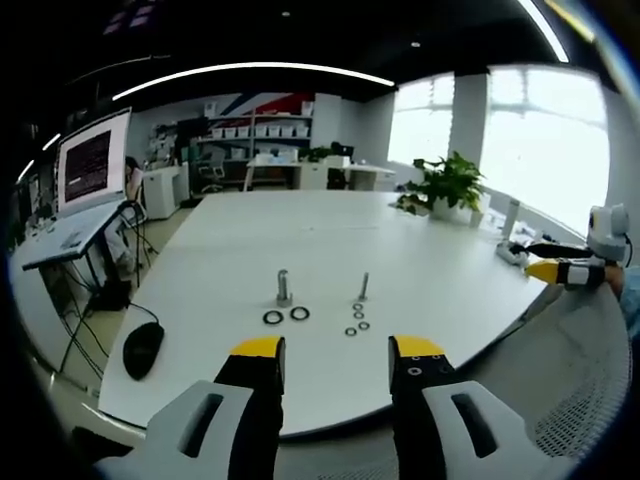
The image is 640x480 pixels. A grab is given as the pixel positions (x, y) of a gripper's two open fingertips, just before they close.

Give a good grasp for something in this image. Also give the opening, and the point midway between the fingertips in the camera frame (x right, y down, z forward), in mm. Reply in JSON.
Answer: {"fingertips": [[268, 285], [297, 284]], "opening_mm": 52, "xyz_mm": [-90, 75, 367]}

